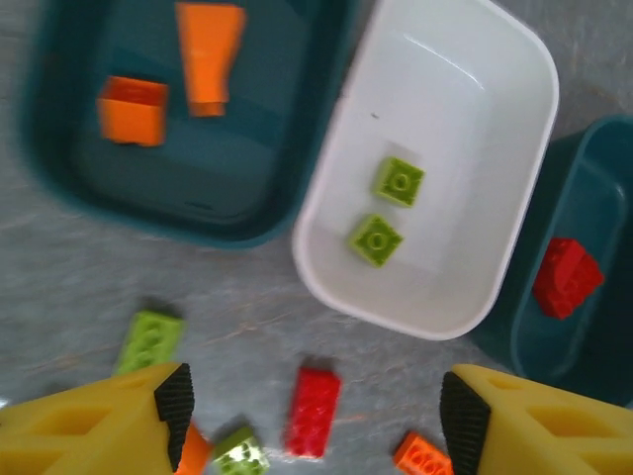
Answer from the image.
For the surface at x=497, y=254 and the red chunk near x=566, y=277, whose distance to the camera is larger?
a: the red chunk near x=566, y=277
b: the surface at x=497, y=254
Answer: a
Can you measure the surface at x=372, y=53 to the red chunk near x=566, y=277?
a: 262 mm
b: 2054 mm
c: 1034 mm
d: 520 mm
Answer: a
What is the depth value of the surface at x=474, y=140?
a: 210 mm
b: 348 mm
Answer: b
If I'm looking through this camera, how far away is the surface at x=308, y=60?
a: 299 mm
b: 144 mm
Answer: a
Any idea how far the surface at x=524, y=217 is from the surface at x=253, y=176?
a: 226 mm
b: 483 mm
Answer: a
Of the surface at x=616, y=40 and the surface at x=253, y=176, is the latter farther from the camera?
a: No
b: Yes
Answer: a
